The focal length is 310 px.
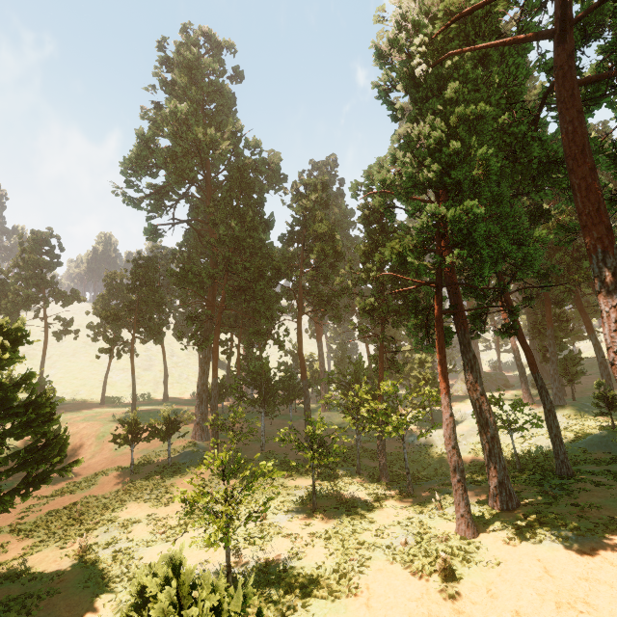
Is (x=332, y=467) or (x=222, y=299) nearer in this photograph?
(x=332, y=467)

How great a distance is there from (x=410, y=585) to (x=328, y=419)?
32880 millimetres

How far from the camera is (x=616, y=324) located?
1022 cm

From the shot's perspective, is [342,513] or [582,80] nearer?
[582,80]

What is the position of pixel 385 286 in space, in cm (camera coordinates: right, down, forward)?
(646, -183, 2600)

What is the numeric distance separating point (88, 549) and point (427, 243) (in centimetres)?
2371

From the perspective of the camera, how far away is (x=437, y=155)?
14.5m

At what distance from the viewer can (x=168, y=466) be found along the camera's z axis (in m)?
27.4

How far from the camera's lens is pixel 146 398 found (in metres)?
59.4

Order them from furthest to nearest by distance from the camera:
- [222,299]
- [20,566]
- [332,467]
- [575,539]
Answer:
[222,299]
[332,467]
[20,566]
[575,539]

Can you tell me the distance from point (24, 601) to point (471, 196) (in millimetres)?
25347

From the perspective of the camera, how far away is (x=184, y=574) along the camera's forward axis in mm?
3721

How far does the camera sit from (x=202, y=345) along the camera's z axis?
1250 inches

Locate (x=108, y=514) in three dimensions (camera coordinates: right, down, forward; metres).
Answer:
(-12.47, 12.83, 19.23)

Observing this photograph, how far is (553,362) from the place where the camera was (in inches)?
1252

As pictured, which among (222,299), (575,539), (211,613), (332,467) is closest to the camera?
(211,613)

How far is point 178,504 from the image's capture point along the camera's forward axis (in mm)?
20031

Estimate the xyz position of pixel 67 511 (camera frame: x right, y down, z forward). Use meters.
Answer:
(-17.04, 14.32, 21.77)

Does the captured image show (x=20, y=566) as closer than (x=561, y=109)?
No

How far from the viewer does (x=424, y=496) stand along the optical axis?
19.6 meters

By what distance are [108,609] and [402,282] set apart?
24.6 meters

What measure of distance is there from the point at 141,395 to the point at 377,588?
61.3 metres

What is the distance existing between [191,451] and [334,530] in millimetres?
19098
